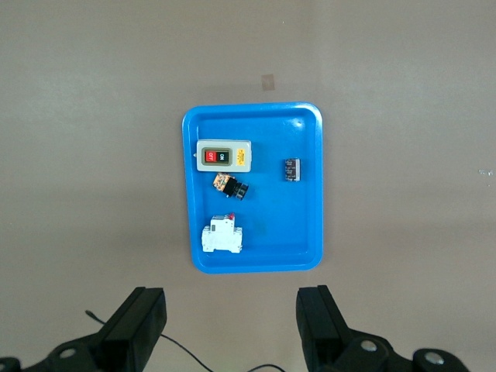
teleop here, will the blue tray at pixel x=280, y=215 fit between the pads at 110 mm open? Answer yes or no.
No.
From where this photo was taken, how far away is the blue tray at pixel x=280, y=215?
24.6 in.
